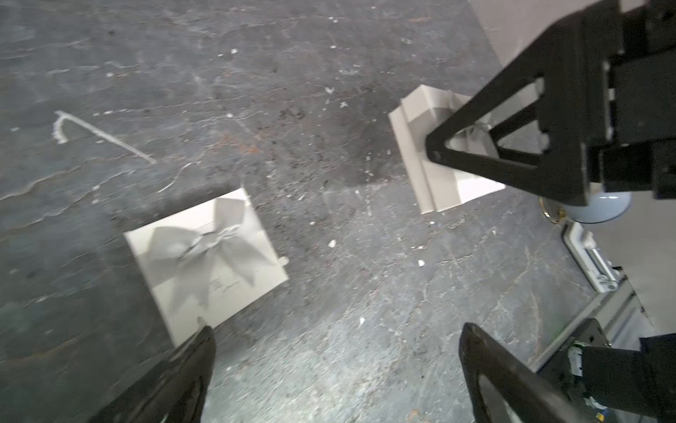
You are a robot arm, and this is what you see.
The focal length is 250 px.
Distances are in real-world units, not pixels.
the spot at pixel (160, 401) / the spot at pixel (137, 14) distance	31.1 cm
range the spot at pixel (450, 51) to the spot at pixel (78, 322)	63.3 cm
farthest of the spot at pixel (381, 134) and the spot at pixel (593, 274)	the spot at pixel (593, 274)
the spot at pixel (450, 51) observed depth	49.2 cm
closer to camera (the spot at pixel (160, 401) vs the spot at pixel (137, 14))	the spot at pixel (160, 401)
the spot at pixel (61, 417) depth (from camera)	14.1 cm
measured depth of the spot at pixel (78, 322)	15.5 cm
